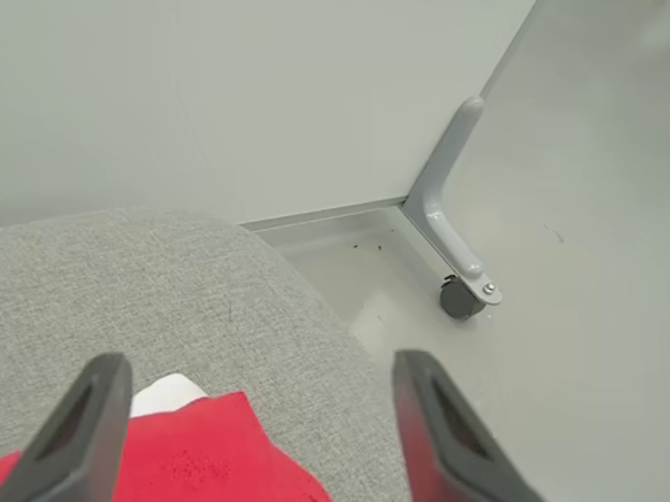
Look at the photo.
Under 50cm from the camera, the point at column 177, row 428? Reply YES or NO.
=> YES
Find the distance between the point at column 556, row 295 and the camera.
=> Approx. 104.8cm
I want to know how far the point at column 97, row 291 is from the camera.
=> Approx. 30.7cm
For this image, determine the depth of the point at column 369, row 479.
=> Approx. 29.0cm
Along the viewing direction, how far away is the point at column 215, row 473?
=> Approx. 21.6cm
